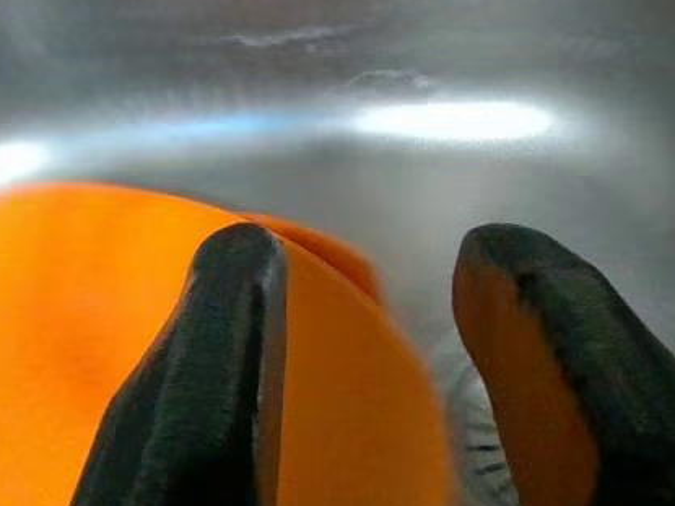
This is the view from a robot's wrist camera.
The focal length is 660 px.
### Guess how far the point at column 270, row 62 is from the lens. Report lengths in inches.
13.2

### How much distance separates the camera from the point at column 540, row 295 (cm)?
7.6

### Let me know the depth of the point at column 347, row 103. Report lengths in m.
0.343

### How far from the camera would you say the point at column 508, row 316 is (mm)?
83

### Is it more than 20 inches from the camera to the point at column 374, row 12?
no

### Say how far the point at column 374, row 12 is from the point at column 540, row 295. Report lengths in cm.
26.0

